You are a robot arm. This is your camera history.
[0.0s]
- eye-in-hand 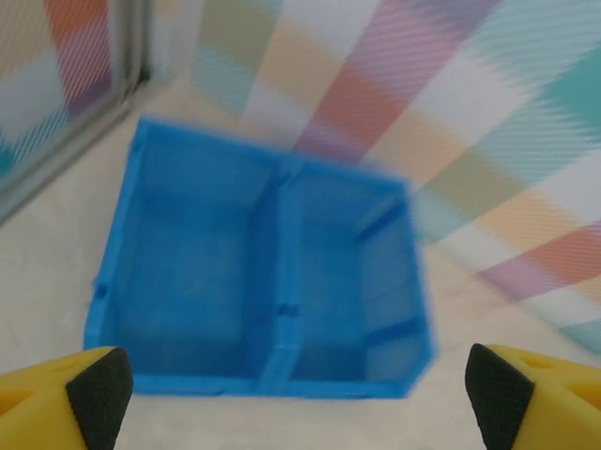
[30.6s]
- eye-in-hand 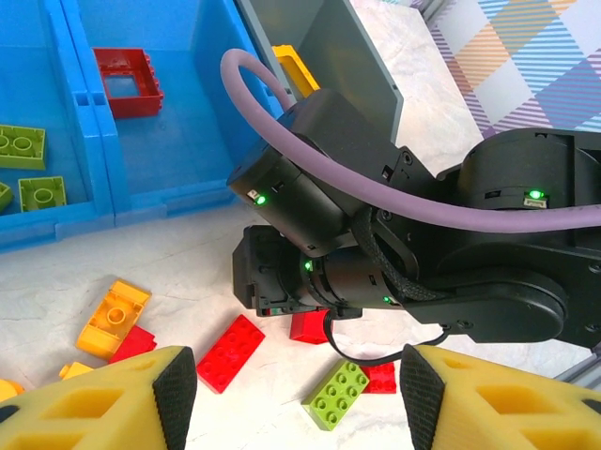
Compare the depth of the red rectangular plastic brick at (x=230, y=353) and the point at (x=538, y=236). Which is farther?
the red rectangular plastic brick at (x=230, y=353)
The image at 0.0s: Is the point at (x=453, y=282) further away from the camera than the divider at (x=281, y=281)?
yes
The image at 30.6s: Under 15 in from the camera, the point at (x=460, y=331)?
yes
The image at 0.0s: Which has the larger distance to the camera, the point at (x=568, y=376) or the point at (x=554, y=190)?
the point at (x=554, y=190)
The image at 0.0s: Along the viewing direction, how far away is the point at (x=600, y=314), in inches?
around 21.7 in
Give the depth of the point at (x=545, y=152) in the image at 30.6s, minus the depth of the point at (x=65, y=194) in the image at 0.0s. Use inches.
-9.9 in
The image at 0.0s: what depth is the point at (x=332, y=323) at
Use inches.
around 17.4 in
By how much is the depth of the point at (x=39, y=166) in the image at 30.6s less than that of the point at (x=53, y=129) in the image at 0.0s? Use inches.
5.3 in
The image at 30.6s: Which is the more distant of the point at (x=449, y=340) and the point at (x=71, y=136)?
the point at (x=449, y=340)
